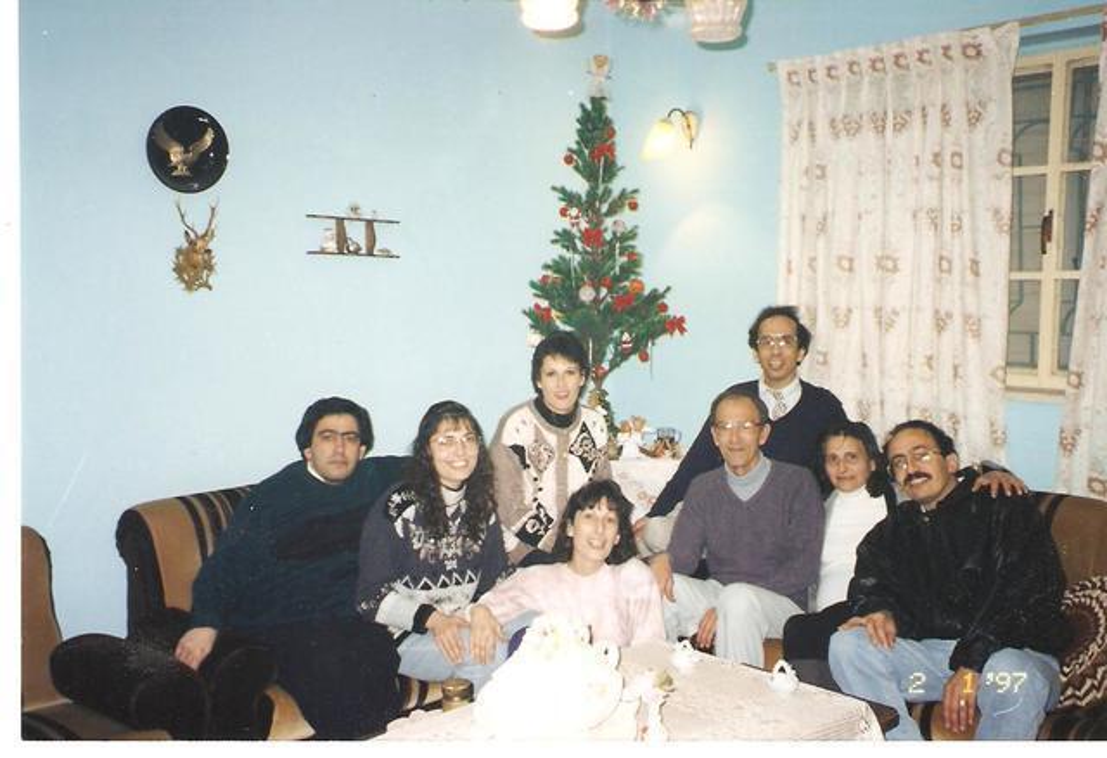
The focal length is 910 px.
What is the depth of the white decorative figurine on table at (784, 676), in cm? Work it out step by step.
Edges: (784, 660), (784, 693)
Actual size ≈ 7.3 cm
Apparent size = 693 − 660 = 33 px
Depth = focal length × actual size ÷ apparent size = 910 × 7.3 ÷ 33 = 201.3 cm
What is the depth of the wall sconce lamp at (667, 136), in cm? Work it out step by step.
Edges: (646, 137), (698, 136)
Actual size ≈ 25.5 cm
Apparent size = √((698 − 646)² + (137 − 136)²) = 52 px
Depth = focal length × actual size ÷ apparent size = 910 × 25.5 ÷ 52 = 446.2 cm
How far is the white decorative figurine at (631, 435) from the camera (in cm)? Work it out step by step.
Edges: (633, 415), (629, 458)
Actual size ≈ 19.7 cm
Apparent size = √((633 − 629)² + (458 − 415)²) = 43 px
Depth = focal length × actual size ÷ apparent size = 910 × 19.7 ÷ 43 = 416.9 cm
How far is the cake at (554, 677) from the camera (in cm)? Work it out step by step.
Edges: (474, 700), (637, 700)
Actual size ≈ 29.3 cm
Apparent size = 637 − 474 = 163 px
Depth = focal length × actual size ÷ apparent size = 910 × 29.3 ÷ 163 = 163.6 cm
